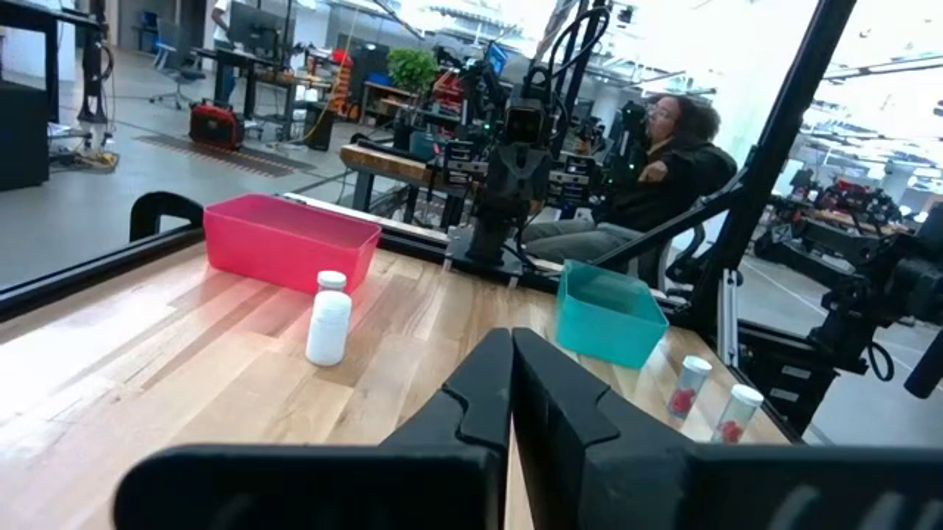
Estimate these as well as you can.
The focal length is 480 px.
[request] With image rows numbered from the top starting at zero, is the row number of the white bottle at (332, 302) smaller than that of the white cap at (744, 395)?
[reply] yes
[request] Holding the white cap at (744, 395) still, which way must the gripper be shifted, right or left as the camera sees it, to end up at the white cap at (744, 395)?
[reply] right
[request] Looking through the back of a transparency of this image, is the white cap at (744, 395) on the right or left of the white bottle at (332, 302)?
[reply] left
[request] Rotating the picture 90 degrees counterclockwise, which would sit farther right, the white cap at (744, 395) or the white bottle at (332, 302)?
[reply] the white cap
